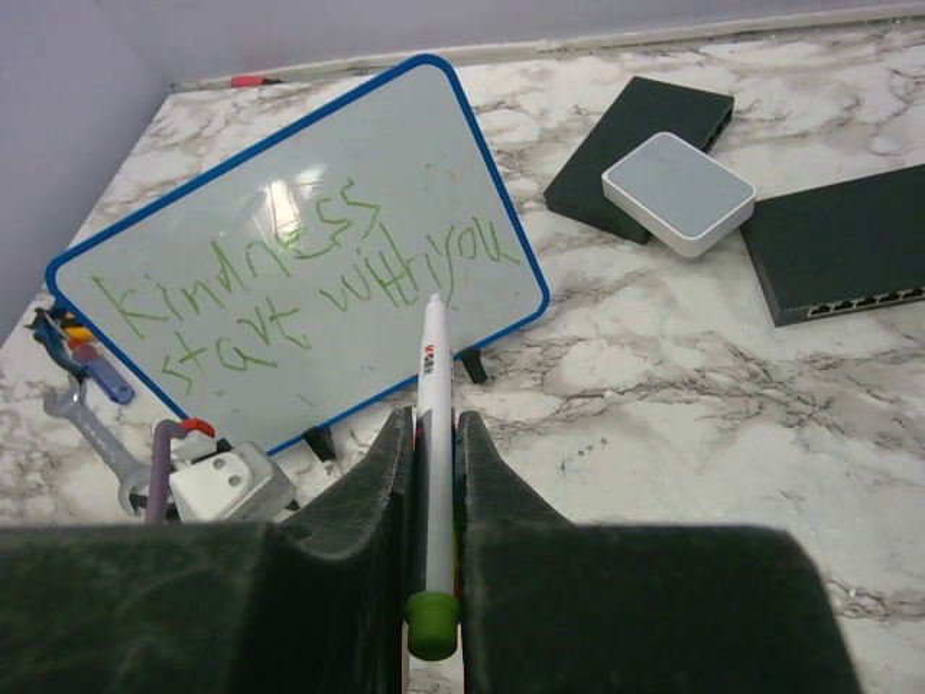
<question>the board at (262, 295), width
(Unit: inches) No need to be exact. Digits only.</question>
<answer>8</answer>
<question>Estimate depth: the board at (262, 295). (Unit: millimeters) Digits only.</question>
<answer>399</answer>
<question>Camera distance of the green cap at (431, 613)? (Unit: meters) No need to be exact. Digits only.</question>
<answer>0.09</answer>
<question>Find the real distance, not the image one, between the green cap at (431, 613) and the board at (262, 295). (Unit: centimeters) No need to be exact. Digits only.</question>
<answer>35</answer>
